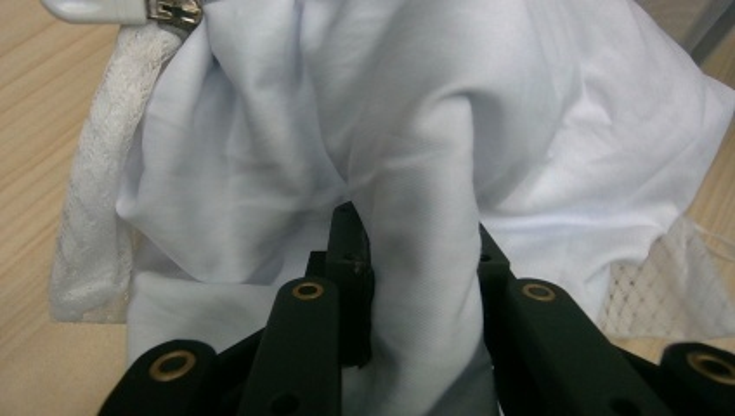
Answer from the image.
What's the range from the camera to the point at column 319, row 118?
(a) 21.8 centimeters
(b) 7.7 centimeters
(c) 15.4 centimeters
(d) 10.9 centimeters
(d)
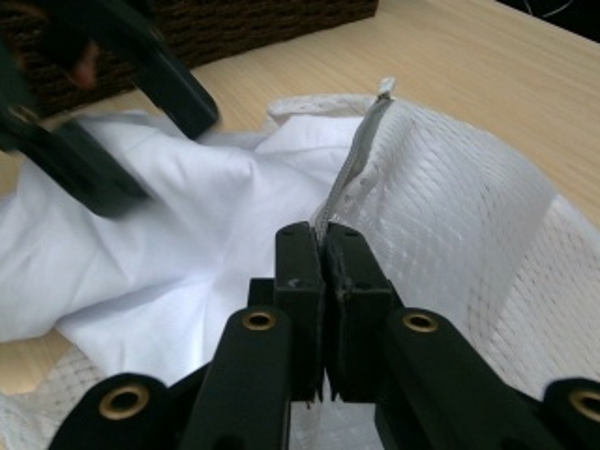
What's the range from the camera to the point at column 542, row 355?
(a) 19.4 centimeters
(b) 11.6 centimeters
(a)
